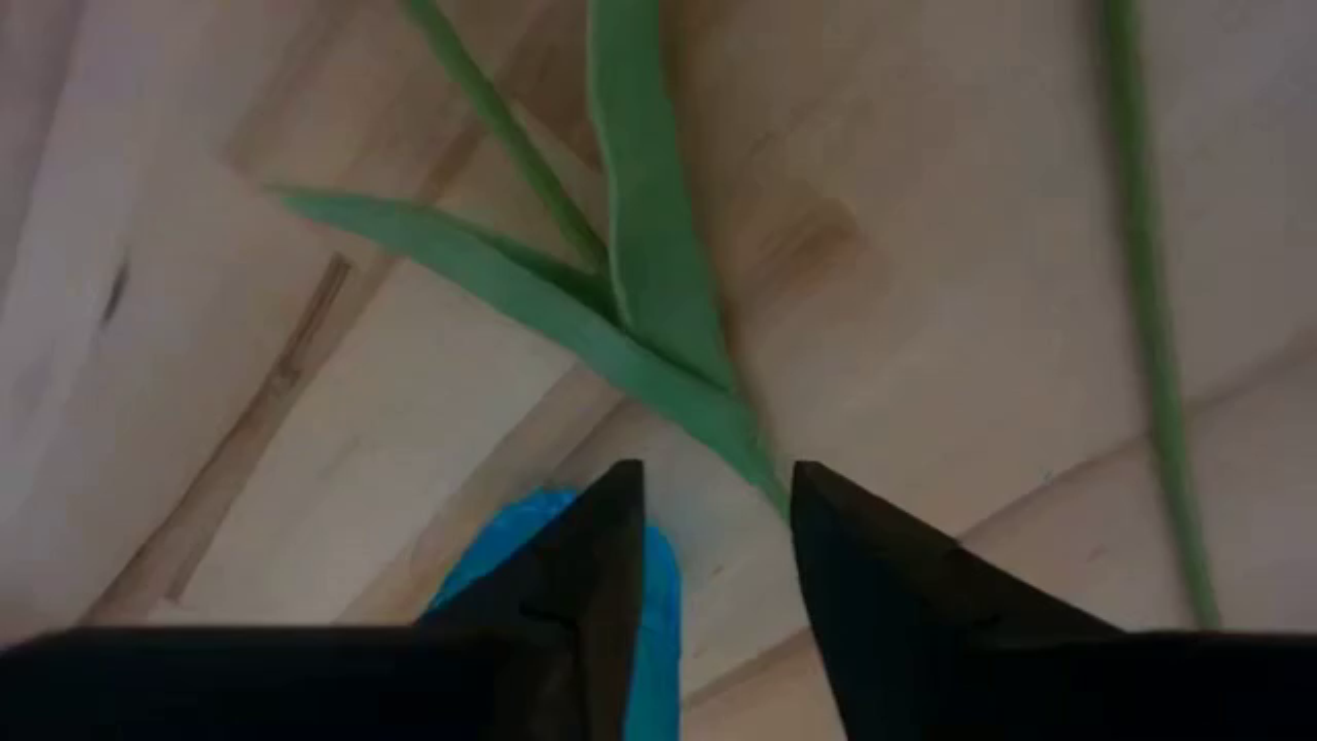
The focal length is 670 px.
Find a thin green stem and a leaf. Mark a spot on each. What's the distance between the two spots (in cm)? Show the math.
Thin green stem: at (1149, 270), depth ≈ 12.2 cm
Leaf: at (408, 227), depth ≈ 14.1 cm
Gap across the image ≈ 14.4 cm
Depth gap = 14.1 - 12.2 = 1.9 cm
Total distance = √(gap across the image² + depth gap²) = √(14.4² + 1.9²) = 14.5 cm
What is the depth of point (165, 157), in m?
0.142
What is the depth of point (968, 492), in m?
0.152
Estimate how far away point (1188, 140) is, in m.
0.110
